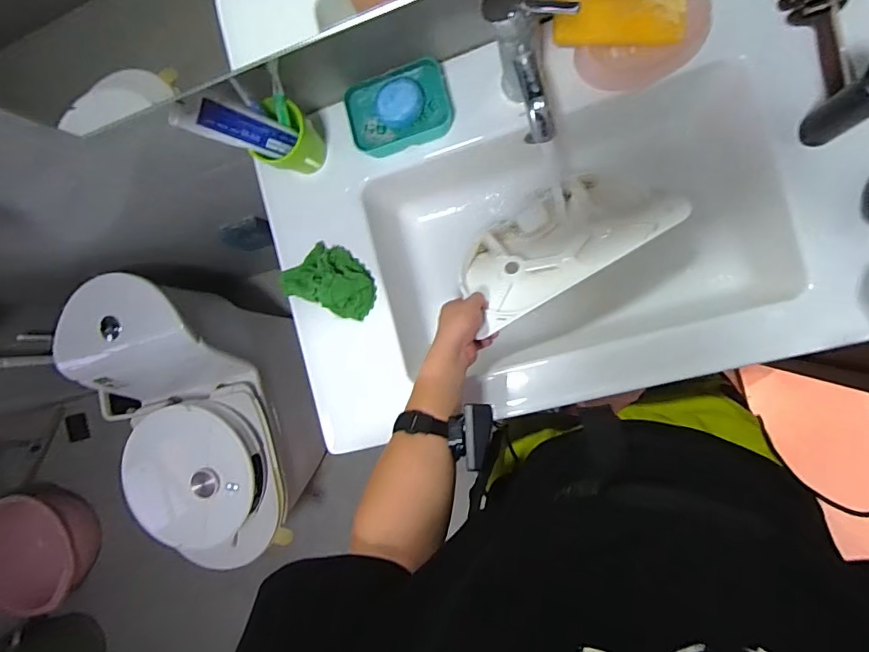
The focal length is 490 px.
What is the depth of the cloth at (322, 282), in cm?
70.3
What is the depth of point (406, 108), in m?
0.648
